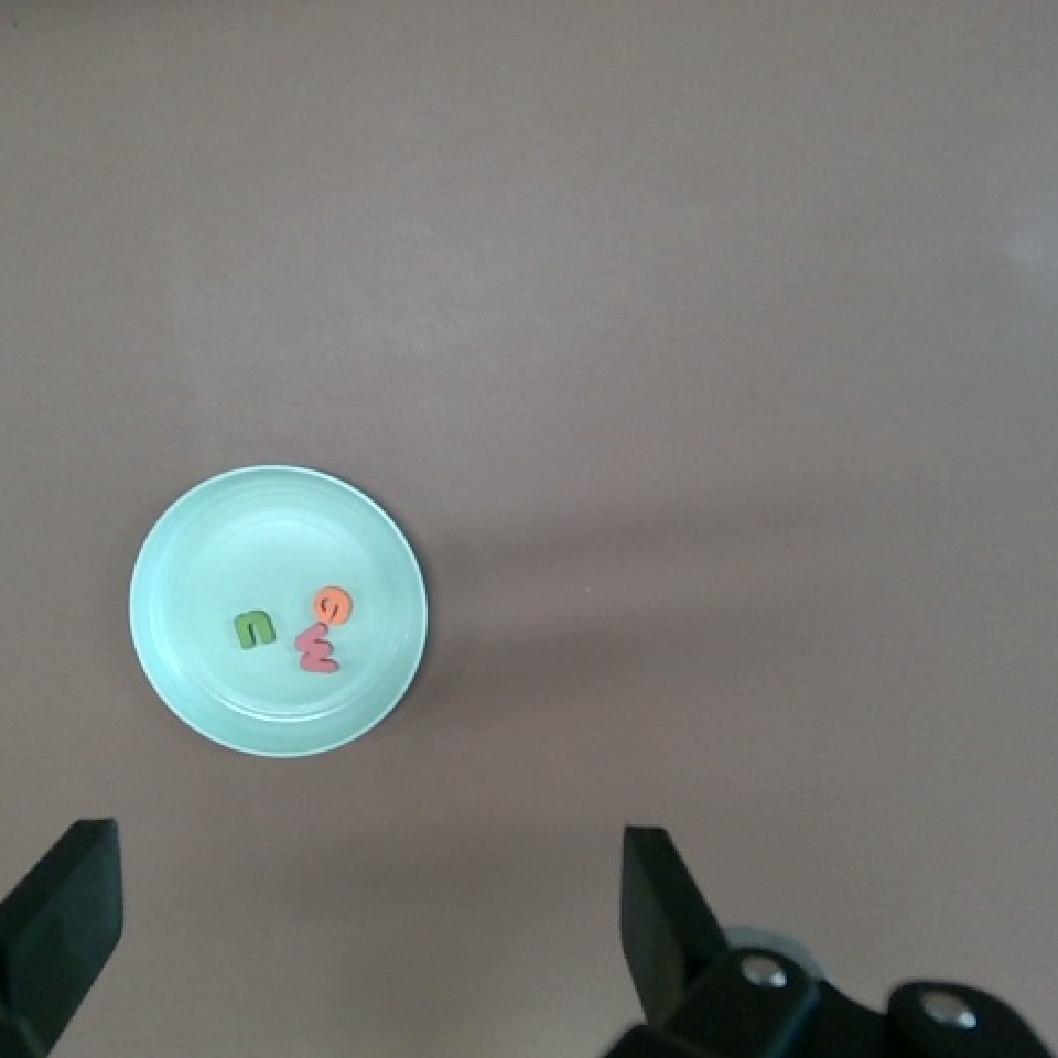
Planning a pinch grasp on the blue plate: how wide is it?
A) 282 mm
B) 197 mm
B)
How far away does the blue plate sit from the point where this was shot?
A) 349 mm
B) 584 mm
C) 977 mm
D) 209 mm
B)
